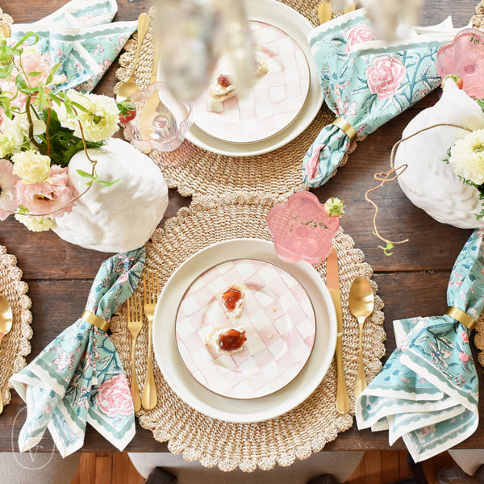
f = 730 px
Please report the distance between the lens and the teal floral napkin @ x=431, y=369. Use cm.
103.2 centimeters or so.

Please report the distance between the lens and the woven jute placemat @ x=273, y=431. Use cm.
107.3 centimeters or so.

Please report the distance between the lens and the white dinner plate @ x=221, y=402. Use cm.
107.6 centimeters or so.

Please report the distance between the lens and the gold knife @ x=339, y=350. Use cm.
107.9 centimeters or so.

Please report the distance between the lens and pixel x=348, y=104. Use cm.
112.2 centimeters or so.

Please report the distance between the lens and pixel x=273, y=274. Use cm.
109.8 centimeters or so.

